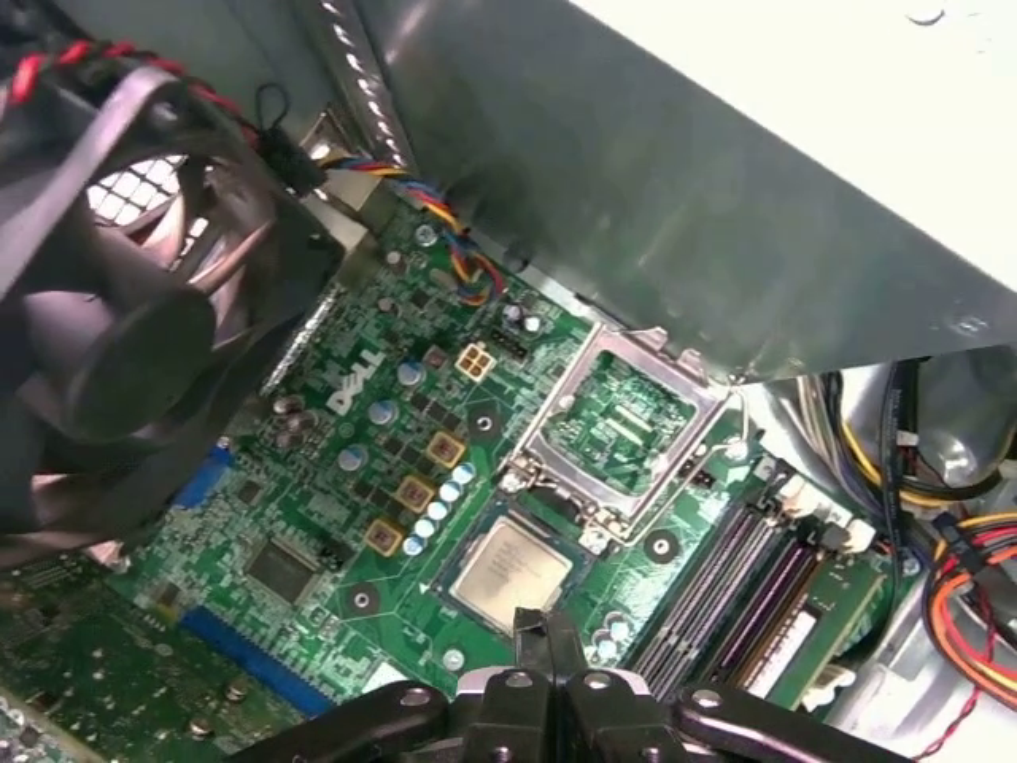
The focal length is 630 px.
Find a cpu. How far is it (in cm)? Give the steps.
Position in the image: (512, 569)
Edges: (482, 617), (541, 536)
Apparent span = sqrt((541 - 482)^2 + (617 - 536)^2) = 100 px
True span ≈ 3.5 cm
Distance = focal length * true span / apparent span = 630 * 3.5 / 100 = 22.1 cm
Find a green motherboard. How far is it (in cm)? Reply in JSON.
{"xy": [342, 479], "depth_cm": 22.2}
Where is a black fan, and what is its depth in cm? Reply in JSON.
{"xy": [96, 318], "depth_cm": 11.0}
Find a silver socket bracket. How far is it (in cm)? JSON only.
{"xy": [612, 417], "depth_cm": 22.2}
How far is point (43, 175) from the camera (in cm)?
8.3
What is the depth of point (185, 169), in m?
0.11
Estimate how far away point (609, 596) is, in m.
0.22
